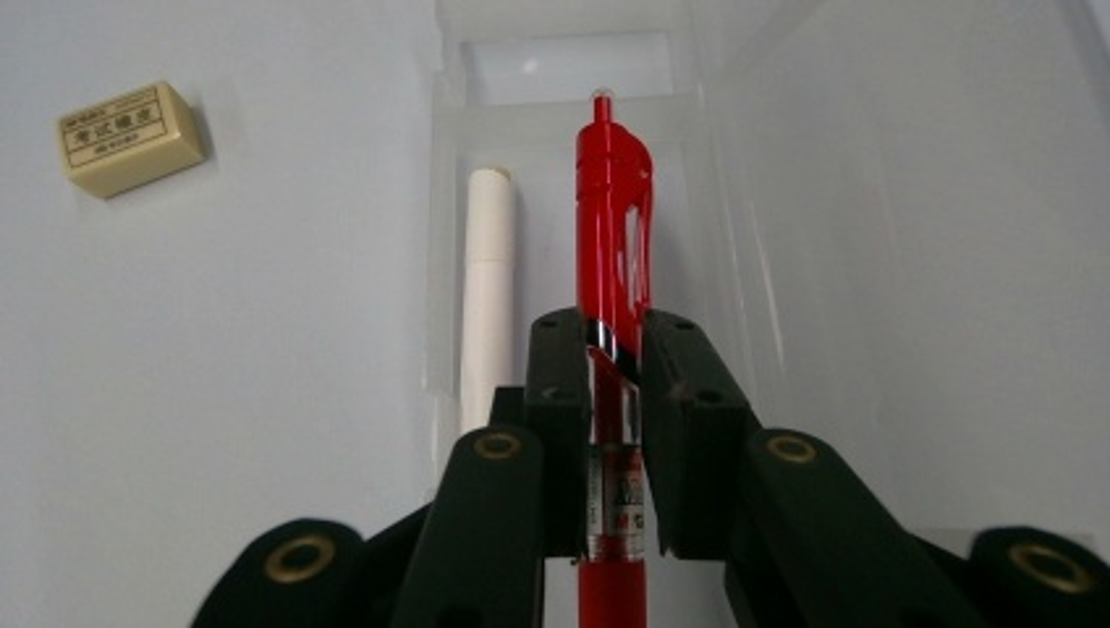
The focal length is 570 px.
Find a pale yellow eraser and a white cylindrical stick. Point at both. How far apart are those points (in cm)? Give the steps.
Pale yellow eraser: pixel (129, 139), depth: about 15.8 cm
White cylindrical stick: pixel (490, 215), depth: about 14.5 cm
Difference in the image plane: about 10.5 cm
Depth difference = 15.8 - 14.5 = 1.3 cm
Total distance = sqrt(difference in the image plane^2 + depth difference^2) = sqrt(10.5^2 + 1.3^2) = 10.6 cm
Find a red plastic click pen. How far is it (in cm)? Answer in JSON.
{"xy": [613, 160], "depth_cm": 9.6}
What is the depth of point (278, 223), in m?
0.162
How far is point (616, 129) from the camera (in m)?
0.098
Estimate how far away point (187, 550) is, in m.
0.137
